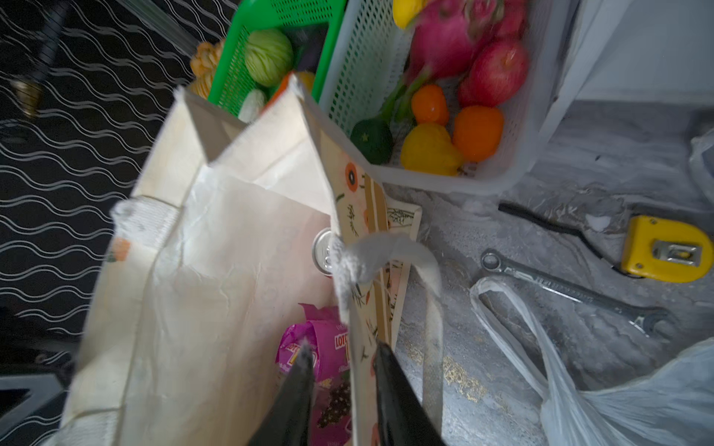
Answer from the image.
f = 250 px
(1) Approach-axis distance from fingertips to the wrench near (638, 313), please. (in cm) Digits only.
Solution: 12.4
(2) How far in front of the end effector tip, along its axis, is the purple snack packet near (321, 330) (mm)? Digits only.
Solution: 137
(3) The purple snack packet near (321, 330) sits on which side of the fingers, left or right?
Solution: left
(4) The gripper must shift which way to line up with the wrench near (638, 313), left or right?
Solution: right
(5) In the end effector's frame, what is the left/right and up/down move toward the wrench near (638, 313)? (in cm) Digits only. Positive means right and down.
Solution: (30.8, 11.3)
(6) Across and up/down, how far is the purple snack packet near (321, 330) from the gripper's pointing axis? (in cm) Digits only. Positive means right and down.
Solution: (-2.4, 14.8)
